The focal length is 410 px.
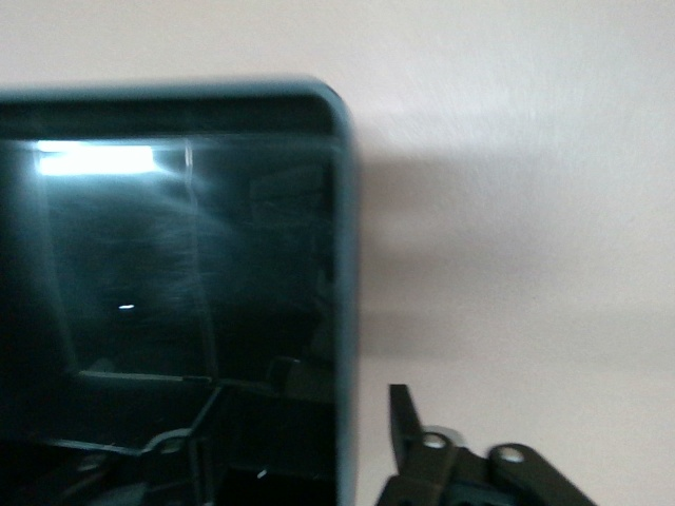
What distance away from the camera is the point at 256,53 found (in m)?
0.223

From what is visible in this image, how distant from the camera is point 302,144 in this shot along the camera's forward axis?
0.682ft

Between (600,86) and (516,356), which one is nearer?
(600,86)

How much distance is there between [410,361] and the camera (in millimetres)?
251

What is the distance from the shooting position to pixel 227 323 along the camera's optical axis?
23.7 centimetres

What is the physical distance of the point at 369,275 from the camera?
243mm

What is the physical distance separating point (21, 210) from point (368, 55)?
0.713 ft

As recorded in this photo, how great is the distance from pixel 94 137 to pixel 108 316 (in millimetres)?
105

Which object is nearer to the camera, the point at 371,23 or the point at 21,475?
the point at 371,23

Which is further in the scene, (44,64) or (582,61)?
(44,64)

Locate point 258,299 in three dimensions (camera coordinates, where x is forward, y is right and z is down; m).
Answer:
(0.231, -0.046, 0.026)

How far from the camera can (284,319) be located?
0.763 ft

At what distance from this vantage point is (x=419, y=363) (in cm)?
25.0

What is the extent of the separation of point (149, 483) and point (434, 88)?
0.678ft

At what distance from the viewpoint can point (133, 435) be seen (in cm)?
23.2

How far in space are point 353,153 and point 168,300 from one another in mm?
138

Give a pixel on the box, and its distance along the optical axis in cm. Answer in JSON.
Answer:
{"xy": [344, 263], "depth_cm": 22.6}

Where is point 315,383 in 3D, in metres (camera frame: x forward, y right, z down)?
(0.240, -0.014, 0.076)
